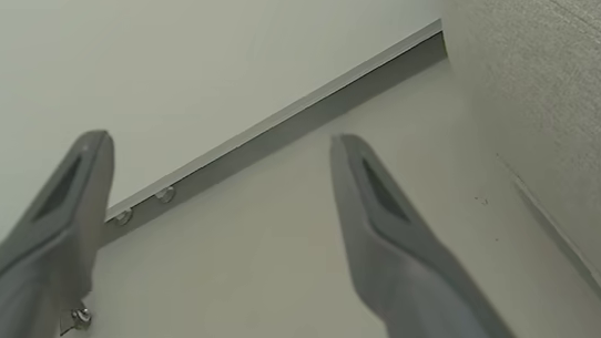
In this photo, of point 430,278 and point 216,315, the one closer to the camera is point 430,278.
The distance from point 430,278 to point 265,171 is 80 centimeters.
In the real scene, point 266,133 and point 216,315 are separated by 32 centimeters, point to point.
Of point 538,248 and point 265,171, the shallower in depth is point 538,248.
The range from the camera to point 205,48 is 73 centimeters.
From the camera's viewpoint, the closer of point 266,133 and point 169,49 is point 169,49.
